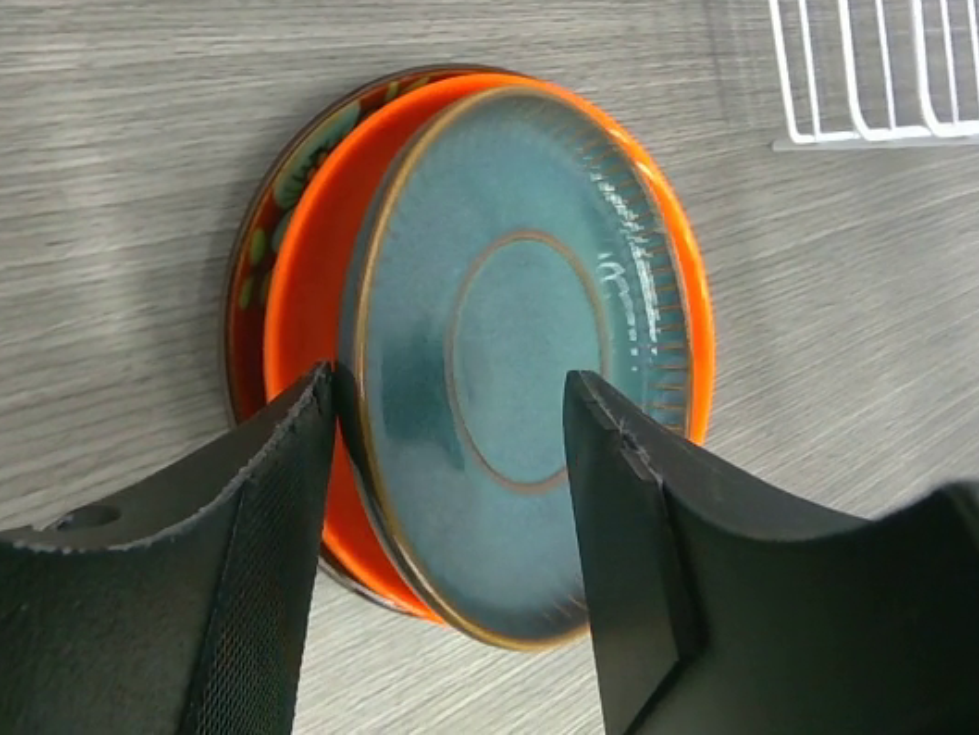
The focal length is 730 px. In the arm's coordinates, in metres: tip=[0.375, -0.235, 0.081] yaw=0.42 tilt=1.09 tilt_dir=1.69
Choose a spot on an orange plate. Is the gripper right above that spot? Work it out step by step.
Orange plate: at (300, 332)
Where the gripper would land: (418, 384)
Error right in the image ≈ -0.023 m
Error up in the image ≈ 0.012 m
Image right, in the arm's axes = (cos(yaw), sin(yaw)) = (cos(0.42), sin(0.42)) = (0.913, 0.408)
Image up, in the arm's axes = (-sin(yaw), cos(yaw)) = (-0.408, 0.913)
Move = error right · image right + error up · image up = -0.023 · (0.913, 0.408) + 0.012 · (-0.408, 0.913) = (-0.026, 0.002) m
New position = tip + move = (0.375, -0.235) + (-0.026, 0.002) = (0.349, -0.233) m
Distance to move = √((-0.026)² + 0.002²) = 0.026 m
Lined up (within 0.02 m)? 0.026 ≥ 0.02, so no
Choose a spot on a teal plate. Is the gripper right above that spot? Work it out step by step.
Teal plate: at (511, 267)
Where the gripper would land: (418, 384)
Error right in the image ≈ 0.030 m
Error up in the image ≈ 0.030 m
Image right, in the arm's axes = (cos(yaw), sin(yaw)) = (cos(0.42), sin(0.42)) = (0.913, 0.408)
Image up, in the arm's axes = (-sin(yaw), cos(yaw)) = (-0.408, 0.913)
Move = error right · image right + error up · image up = 0.030 · (0.913, 0.408) + 0.030 · (-0.408, 0.913) = (0.015, 0.040) m
New position = tip + move = (0.375, -0.235) + (0.015, 0.040) = (0.390, -0.195) m
Distance to move = √(0.015² + 0.040²) = 0.043 m
Lined up (within 0.02 m)? 0.043 ≥ 0.02, so no
